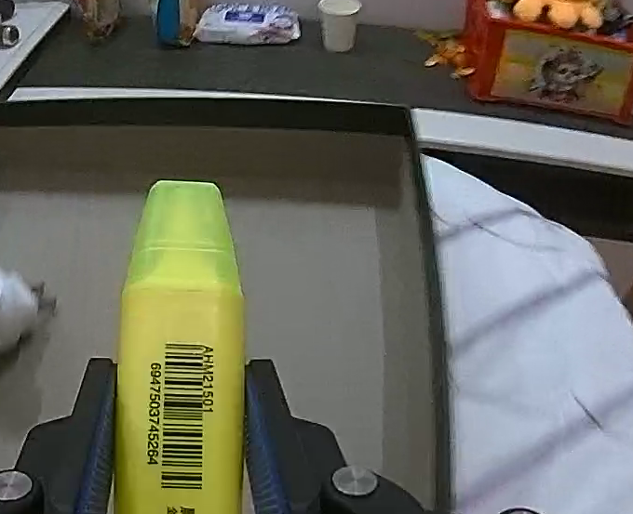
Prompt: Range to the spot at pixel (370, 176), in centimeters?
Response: about 31.8 centimeters

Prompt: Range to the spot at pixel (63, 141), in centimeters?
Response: about 30.6 centimeters

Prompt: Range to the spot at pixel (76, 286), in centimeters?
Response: about 27.5 centimeters

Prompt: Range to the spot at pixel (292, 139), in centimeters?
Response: about 30.8 centimeters

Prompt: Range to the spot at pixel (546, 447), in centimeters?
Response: about 23.5 centimeters

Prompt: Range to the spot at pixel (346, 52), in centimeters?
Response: about 102.6 centimeters

